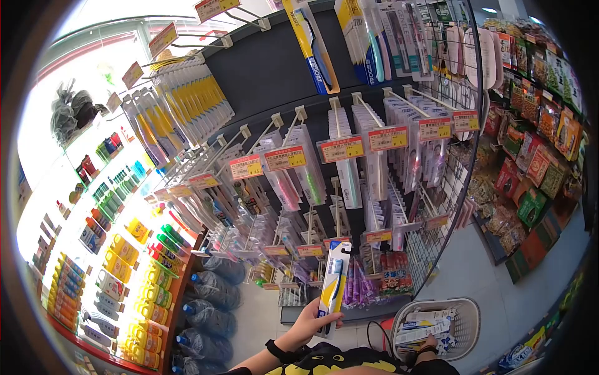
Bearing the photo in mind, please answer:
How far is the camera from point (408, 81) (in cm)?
46.3

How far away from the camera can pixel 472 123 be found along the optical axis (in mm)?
244

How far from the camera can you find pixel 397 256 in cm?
102.3

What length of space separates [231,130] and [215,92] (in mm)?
150

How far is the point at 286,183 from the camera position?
51.3cm

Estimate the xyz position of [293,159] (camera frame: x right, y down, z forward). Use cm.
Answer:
(-2.1, -4.9, 33.8)

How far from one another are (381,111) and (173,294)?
65.52 inches

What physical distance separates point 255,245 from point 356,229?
2.300 feet

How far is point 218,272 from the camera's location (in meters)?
1.323

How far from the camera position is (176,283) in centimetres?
108.5

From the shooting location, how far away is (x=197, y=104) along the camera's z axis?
0.417m

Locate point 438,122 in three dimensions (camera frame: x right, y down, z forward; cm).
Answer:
(23.6, -11.4, 26.5)

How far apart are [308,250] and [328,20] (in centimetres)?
66.6

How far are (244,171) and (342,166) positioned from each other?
0.229m

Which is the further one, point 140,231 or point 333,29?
point 140,231

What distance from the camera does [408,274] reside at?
2.962ft

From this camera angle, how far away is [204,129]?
43.9 cm

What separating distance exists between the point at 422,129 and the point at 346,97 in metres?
0.300

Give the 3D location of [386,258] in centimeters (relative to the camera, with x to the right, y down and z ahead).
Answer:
(49.1, 43.0, 102.8)

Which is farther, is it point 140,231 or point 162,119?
point 140,231
